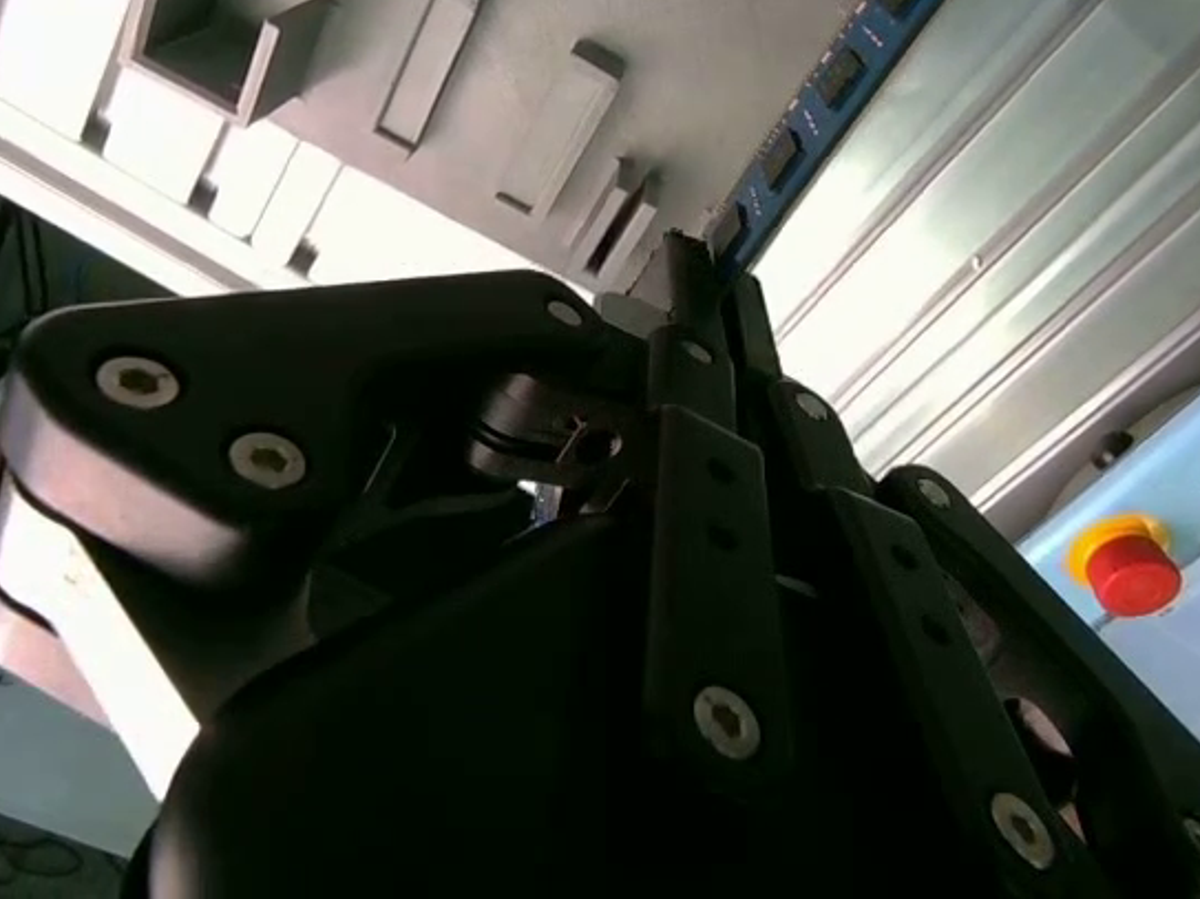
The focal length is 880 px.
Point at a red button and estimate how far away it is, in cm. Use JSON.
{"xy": [1134, 577], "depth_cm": 30.1}
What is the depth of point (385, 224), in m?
0.313
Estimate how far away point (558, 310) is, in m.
0.117
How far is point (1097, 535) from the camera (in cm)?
31.3
